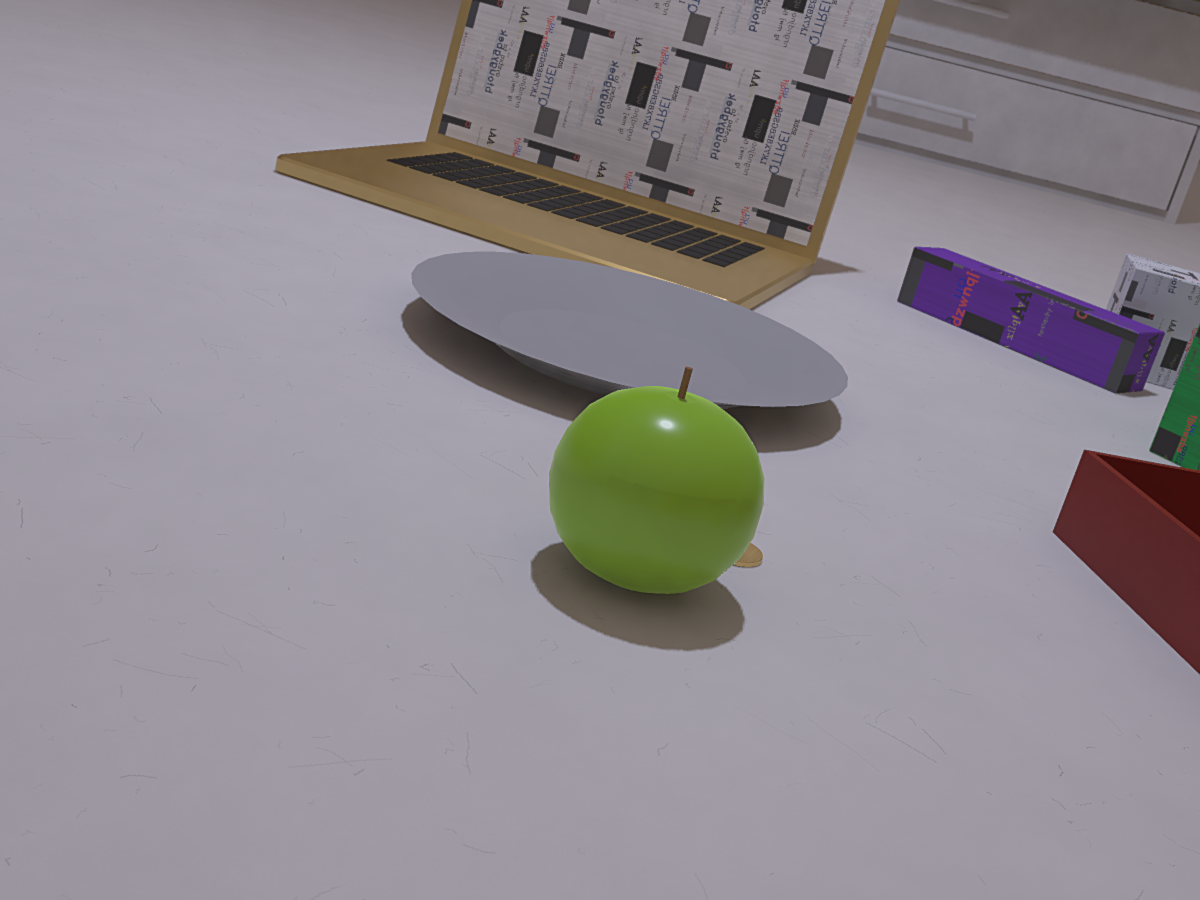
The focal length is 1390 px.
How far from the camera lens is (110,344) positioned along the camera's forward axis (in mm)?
559

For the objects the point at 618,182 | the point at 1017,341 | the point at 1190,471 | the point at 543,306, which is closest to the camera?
the point at 1190,471

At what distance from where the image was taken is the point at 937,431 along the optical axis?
0.729 meters

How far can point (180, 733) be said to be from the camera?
0.329 m

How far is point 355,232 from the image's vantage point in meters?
0.833

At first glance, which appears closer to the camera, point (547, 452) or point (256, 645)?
point (256, 645)

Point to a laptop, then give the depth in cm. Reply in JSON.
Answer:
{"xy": [637, 135], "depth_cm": 107.4}

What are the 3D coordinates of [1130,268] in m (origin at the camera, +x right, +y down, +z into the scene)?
(0.373, -0.128, 0.979)

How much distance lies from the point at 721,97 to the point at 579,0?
138 millimetres

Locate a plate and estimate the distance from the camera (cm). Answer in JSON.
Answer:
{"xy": [626, 330], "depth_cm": 75.4}

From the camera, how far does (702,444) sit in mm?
431

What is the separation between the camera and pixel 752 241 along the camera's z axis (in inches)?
41.52

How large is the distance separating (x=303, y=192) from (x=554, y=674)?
0.582m

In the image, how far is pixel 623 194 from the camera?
3.554 feet

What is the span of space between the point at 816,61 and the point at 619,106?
0.155m

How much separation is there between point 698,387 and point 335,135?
1.826 ft

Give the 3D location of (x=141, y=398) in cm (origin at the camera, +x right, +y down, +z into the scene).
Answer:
(-17.0, -1.9, 51.5)

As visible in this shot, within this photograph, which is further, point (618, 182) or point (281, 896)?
point (618, 182)

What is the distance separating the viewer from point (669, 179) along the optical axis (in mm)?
1070
